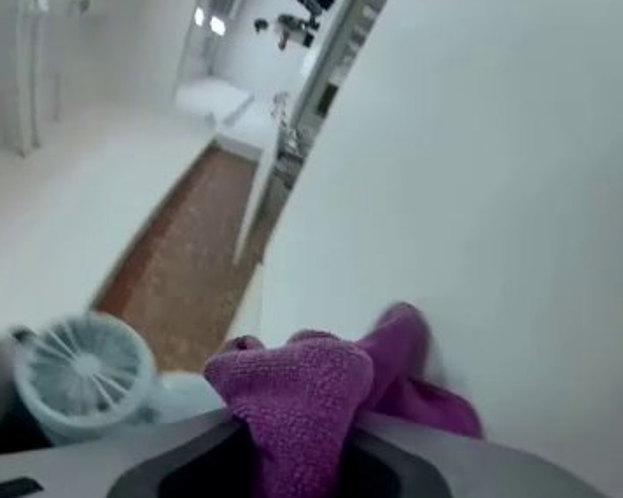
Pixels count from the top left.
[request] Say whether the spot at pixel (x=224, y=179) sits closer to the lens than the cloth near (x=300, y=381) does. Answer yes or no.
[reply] no
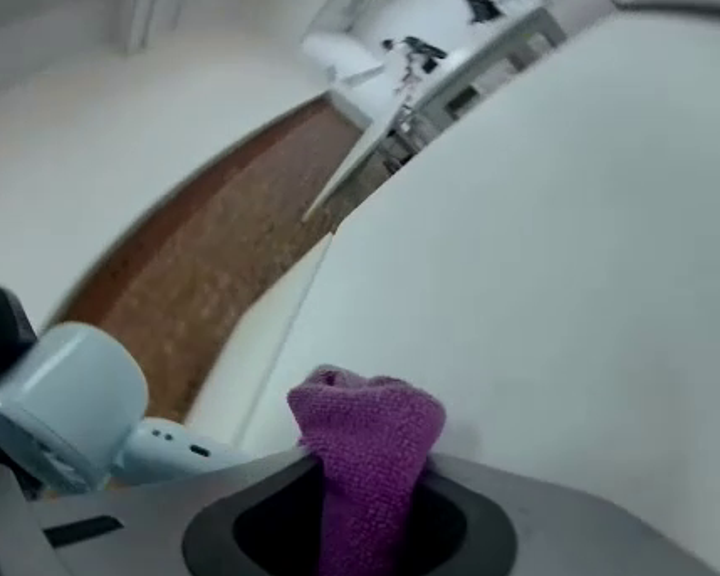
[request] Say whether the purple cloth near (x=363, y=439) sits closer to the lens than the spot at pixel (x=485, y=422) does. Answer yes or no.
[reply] yes
